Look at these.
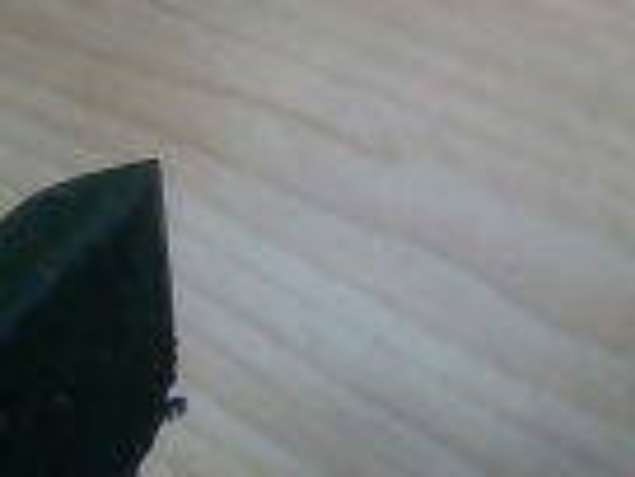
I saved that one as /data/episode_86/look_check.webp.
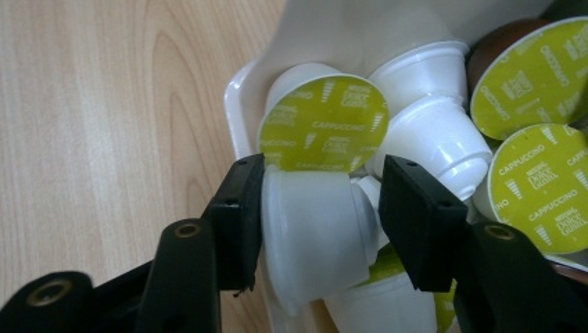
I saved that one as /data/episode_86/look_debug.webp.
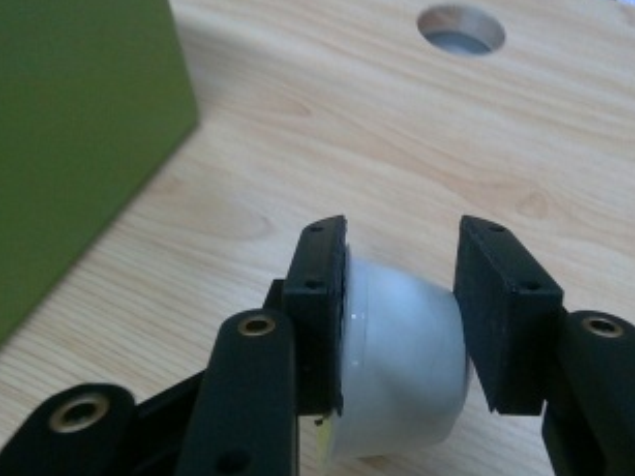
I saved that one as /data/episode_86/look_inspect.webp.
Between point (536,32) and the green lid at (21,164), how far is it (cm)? Around 25.7 cm
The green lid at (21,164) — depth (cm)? Around 12.9 cm
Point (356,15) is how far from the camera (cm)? Around 25.0 cm
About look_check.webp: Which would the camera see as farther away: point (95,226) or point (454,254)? Point (454,254)
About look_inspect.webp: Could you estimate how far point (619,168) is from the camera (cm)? Around 19.0 cm
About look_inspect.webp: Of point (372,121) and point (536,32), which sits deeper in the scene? Point (536,32)
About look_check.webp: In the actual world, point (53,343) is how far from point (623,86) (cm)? Around 15.3 cm
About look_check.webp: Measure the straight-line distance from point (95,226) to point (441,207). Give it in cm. Around 11.4 cm
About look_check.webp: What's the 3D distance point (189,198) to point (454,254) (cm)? Around 5.2 cm
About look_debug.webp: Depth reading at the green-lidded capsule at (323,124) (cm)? Around 11.1 cm
